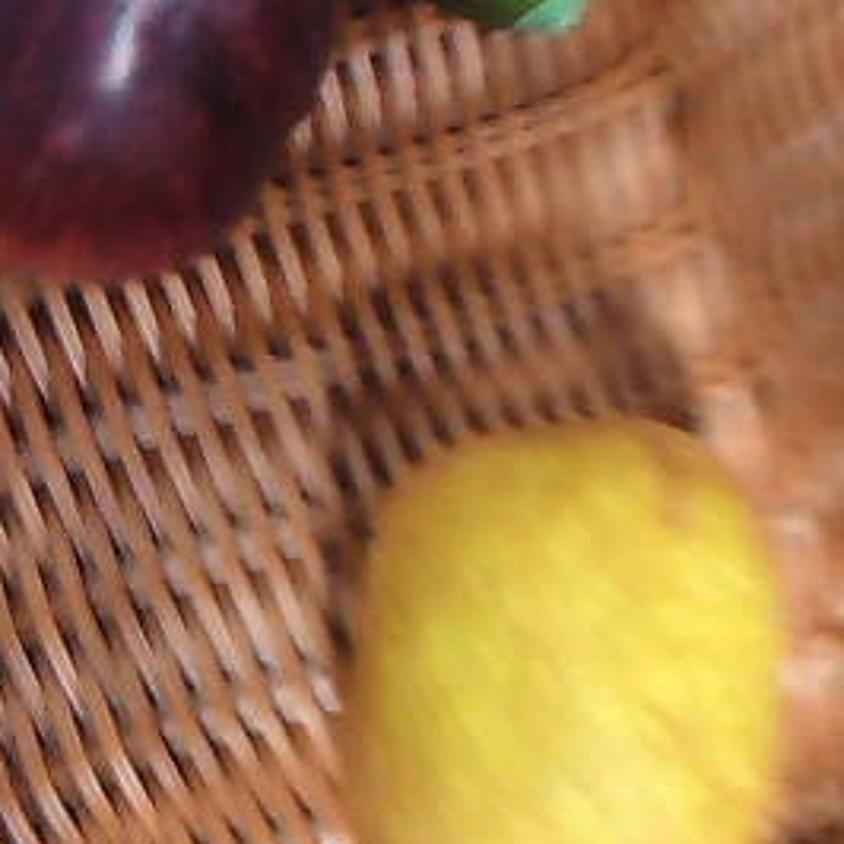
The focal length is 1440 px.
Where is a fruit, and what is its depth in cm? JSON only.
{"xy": [563, 683], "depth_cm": 16.8}
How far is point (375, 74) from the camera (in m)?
0.21
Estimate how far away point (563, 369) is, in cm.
21.4
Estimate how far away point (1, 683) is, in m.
0.20
